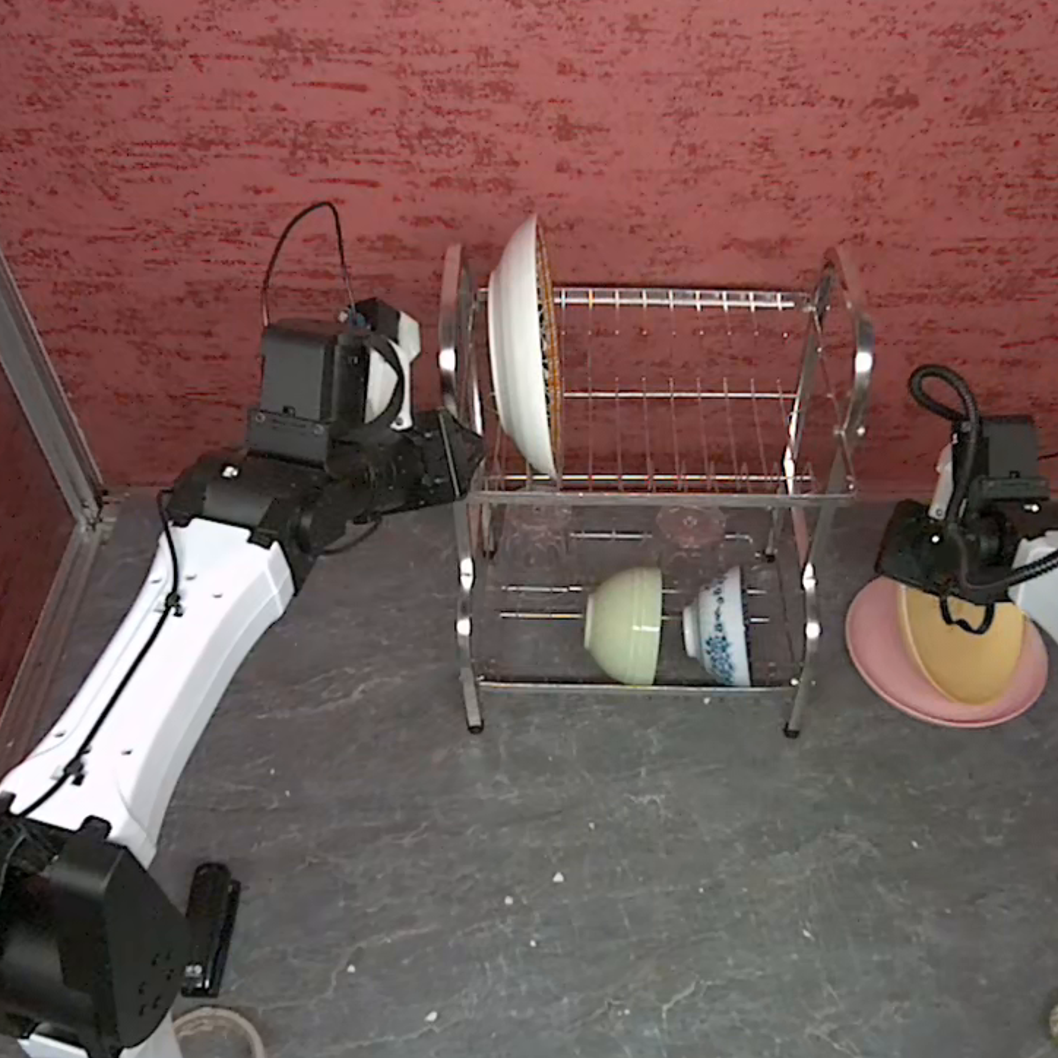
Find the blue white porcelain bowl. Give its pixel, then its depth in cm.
(715, 630), 94.6 cm
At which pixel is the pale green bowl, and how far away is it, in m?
(621, 621), 0.948 m
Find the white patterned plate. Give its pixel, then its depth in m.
(516, 307), 0.749 m
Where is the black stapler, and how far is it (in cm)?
(215, 892), 90.5 cm
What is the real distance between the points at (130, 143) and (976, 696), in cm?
93.7
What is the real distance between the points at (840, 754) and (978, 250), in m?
0.501
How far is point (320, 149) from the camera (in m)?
0.935
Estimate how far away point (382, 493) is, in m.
0.698
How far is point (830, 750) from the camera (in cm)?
102.6
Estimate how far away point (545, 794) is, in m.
0.995
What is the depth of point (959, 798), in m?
0.996
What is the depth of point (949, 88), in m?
0.893
